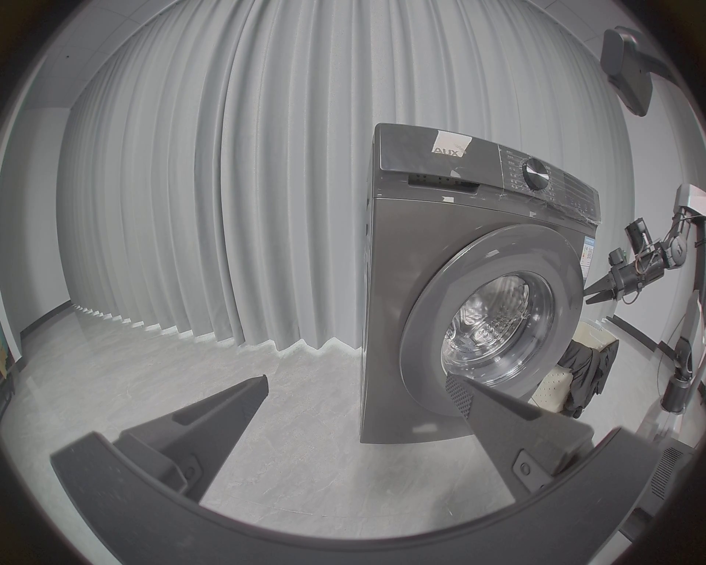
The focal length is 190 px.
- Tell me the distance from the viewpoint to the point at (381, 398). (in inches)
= 16.6
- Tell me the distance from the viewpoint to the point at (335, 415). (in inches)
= 25.0
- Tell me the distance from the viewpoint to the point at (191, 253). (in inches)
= 32.8
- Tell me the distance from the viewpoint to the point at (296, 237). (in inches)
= 32.3
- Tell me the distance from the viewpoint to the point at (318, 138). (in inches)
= 26.8
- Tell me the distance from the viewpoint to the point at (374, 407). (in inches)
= 17.1
